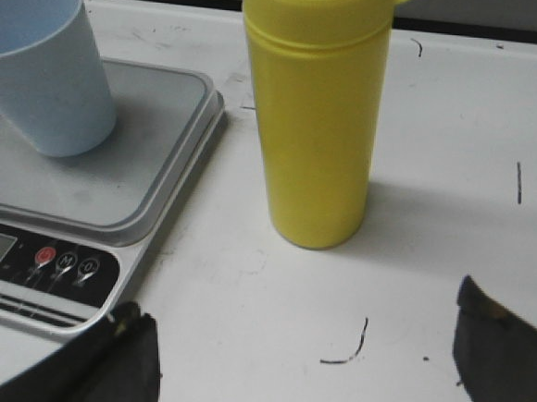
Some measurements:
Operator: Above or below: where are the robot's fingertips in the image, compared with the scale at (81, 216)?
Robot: In the image, the robot's fingertips are below the scale at (81, 216).
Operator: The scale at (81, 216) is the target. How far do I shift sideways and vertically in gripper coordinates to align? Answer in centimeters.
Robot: Shift 12.8 cm left and 2.9 cm down.
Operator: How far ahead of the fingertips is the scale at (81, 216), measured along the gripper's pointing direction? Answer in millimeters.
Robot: About 149 mm, forward only.
